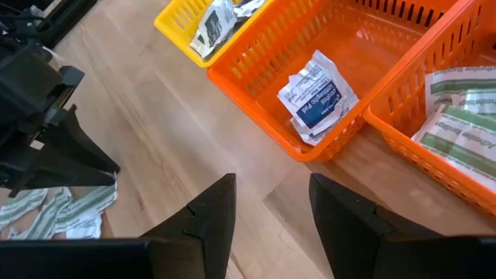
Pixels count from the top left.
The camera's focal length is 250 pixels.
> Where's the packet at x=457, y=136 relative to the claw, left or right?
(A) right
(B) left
A
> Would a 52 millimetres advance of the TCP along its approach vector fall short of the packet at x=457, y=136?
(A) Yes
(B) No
B
